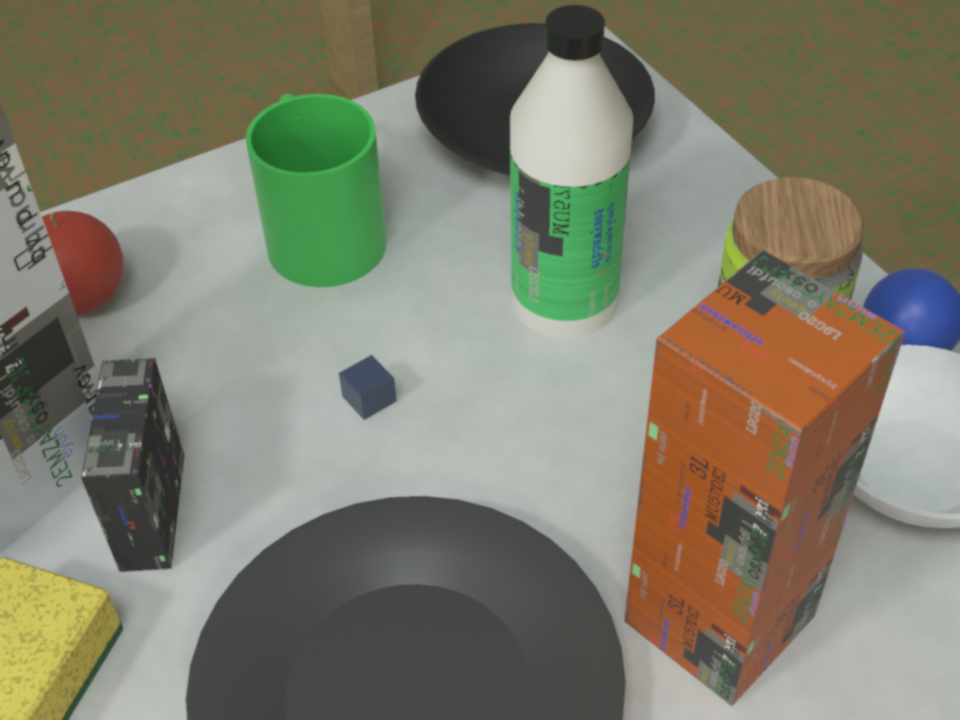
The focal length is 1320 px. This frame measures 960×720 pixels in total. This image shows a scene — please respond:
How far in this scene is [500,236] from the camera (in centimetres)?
85.3

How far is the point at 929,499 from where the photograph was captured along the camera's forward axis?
2.306ft

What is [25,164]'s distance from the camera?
2.301 m

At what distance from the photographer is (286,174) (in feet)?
2.492

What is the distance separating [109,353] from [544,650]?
1.074 ft

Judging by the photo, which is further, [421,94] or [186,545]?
[421,94]

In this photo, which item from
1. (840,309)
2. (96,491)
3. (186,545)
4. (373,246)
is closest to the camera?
(840,309)

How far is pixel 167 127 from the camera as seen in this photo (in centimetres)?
236.2

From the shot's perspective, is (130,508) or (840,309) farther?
(130,508)

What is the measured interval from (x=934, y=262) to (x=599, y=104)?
5.097 ft

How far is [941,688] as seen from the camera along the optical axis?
0.634 metres

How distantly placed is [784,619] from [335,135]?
0.409m

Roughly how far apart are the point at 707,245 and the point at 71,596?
0.441 metres

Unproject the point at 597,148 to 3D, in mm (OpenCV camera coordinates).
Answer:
(61, -110, 689)

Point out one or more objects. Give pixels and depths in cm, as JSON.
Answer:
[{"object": "bottle", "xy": [569, 182], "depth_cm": 70.2}, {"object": "ball", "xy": [918, 307], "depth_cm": 73.1}]

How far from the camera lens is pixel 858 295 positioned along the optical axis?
0.811 metres

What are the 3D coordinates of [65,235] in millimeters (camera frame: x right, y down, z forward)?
(-243, -73, 776)

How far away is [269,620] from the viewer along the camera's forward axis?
2.146ft
